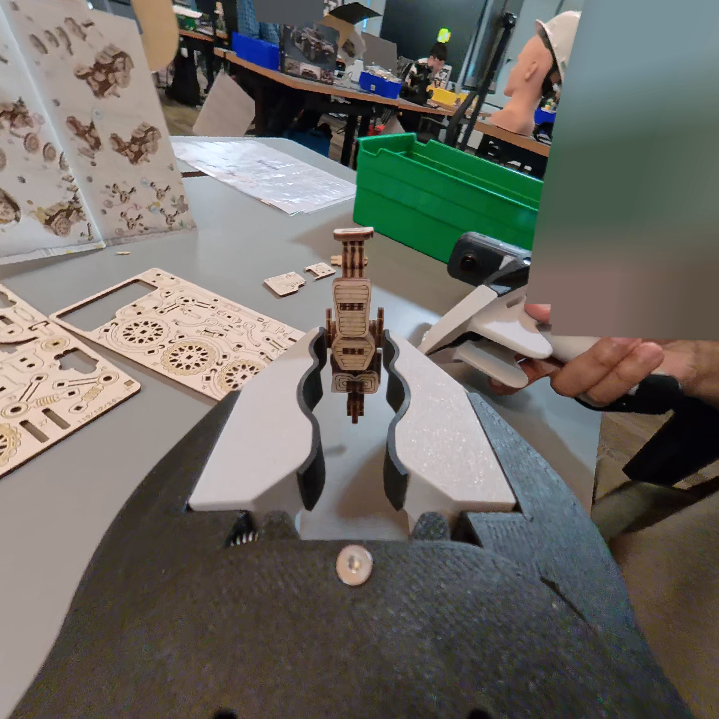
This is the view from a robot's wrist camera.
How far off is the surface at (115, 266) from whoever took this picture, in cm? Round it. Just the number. 26
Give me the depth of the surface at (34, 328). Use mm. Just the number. 200
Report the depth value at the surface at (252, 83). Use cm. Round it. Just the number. 203
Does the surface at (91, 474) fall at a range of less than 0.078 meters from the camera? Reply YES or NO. NO
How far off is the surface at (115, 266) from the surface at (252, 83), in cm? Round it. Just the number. 255
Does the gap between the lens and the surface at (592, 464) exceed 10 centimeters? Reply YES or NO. YES
